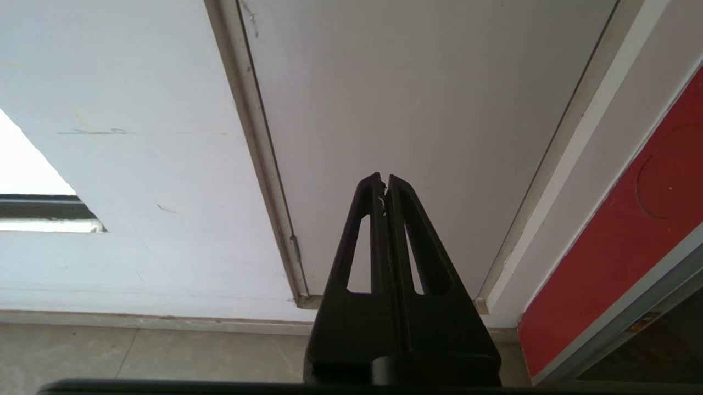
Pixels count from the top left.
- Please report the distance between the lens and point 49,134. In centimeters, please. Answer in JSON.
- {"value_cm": 64.0}
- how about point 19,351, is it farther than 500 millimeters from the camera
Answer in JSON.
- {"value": true}
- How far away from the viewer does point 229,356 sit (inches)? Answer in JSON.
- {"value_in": 45.3}
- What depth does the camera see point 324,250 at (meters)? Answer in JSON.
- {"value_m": 0.904}
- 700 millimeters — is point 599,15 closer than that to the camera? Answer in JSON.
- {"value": true}
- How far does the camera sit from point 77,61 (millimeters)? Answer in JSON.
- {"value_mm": 535}
